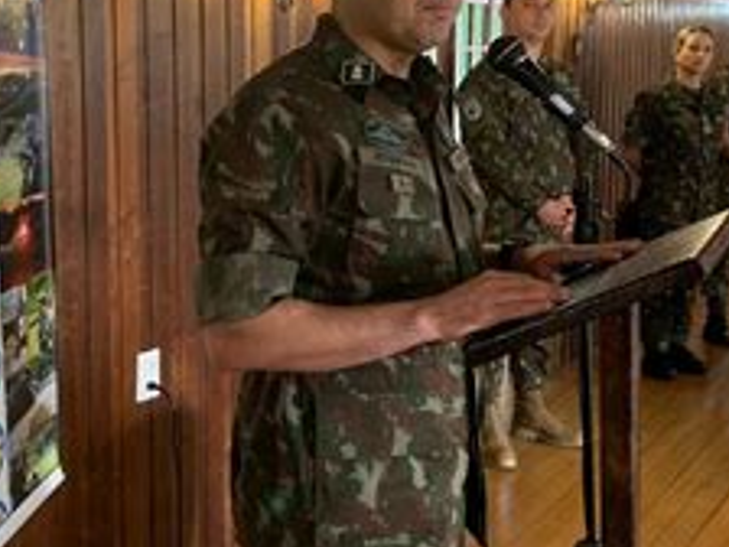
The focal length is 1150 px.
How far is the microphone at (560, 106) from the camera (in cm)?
203.1
